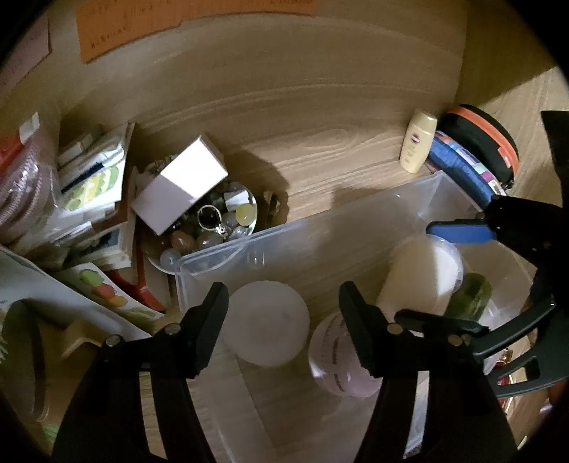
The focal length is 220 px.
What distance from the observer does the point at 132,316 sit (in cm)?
13.8

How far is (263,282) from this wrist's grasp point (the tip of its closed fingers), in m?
0.033

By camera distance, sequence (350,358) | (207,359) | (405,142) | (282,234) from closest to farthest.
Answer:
(207,359) → (350,358) → (282,234) → (405,142)

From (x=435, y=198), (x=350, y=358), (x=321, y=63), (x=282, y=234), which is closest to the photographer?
(x=350, y=358)

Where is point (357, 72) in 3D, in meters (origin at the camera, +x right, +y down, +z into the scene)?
(0.081, -0.177, 0.188)

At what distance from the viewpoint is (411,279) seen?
0.408 feet

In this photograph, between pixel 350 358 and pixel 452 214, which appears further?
pixel 452 214

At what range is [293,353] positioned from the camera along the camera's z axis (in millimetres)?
134

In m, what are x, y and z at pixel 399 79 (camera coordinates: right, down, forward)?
(0.152, -0.200, 0.209)

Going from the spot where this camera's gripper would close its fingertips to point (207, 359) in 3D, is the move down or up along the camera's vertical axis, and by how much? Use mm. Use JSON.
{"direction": "down", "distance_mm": 17}

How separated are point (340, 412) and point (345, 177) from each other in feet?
0.903

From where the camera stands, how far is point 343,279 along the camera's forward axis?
0.195m

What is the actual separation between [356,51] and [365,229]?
0.632ft

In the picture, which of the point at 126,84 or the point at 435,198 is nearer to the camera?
the point at 126,84

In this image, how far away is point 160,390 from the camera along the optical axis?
4.3cm

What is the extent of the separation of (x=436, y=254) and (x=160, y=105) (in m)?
0.243

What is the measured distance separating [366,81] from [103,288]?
0.316 metres

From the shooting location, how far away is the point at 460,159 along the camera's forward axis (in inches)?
8.95

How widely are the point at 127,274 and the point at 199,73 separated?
6.49 inches

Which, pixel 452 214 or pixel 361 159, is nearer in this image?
pixel 452 214

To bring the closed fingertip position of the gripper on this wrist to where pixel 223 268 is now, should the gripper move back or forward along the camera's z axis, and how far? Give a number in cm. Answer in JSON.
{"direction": "forward", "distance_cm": 2.1}

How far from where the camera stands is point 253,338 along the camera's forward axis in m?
0.138

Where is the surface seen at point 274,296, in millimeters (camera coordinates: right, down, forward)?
(-8, 47, 154)

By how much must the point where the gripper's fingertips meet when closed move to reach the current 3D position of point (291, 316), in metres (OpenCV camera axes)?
(0.005, 0.025, 0.015)

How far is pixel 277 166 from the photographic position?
0.243 m

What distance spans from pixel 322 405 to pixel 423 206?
21.6 centimetres

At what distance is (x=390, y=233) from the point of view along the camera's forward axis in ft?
0.688
